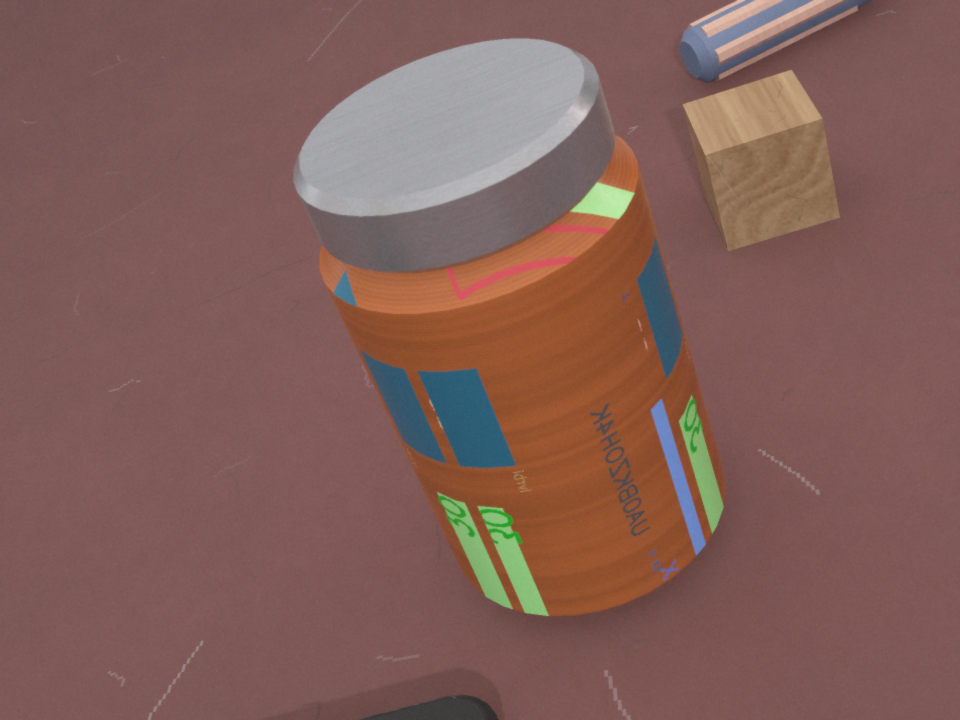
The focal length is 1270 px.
Which is at a greater distance from the camera, the point at x=465, y=533 or the block located at x=762, y=159?
The block located at x=762, y=159
What is the direct line distance between the point at x=465, y=533 and the jar located at x=518, y=321? Roughly is fine.
~57 millimetres
Let me check the distance from the point at x=538, y=357 to the block located at x=762, y=159. Roughly is fine.
~138 millimetres
Distance of the point at x=634, y=303 from the lens? Roughly is fine.
~220 millimetres
Camera distance of the jar located at x=518, y=321? Roughly is fine.
~209 millimetres
Farther one, the point at x=609, y=473 or the point at x=729, y=176?
The point at x=729, y=176
Looking at this photo, what's the depth of the point at x=575, y=427? Roughly is fine.
~224 millimetres
Can you measure the point at x=575, y=427 to the point at x=572, y=209? Roughly is fine.
~39 millimetres
